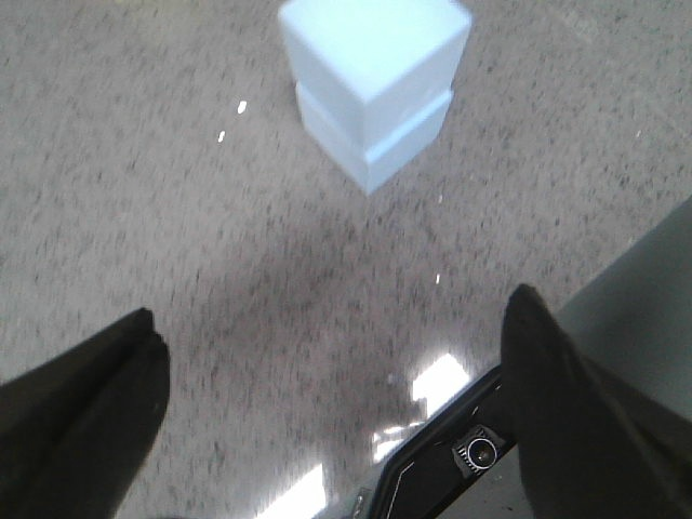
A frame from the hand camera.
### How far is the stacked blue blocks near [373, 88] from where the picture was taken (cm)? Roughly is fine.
22 cm

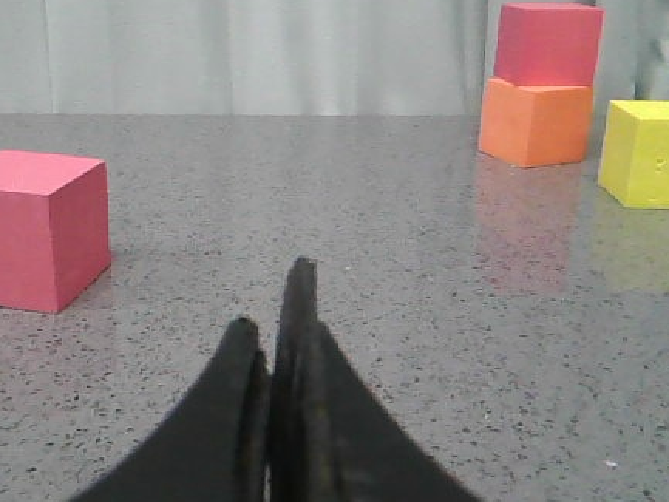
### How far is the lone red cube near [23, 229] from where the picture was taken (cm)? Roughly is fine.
34 cm

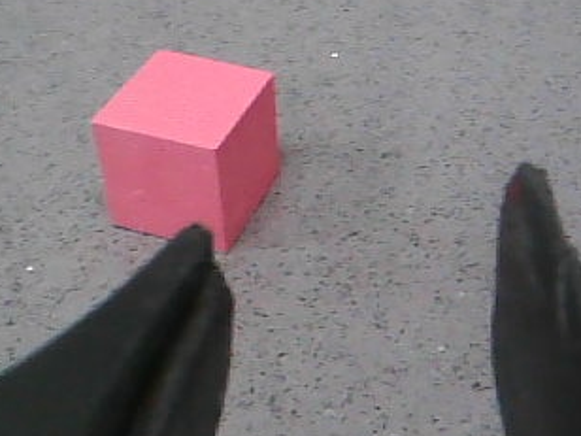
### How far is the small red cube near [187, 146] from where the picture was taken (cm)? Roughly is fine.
39 cm

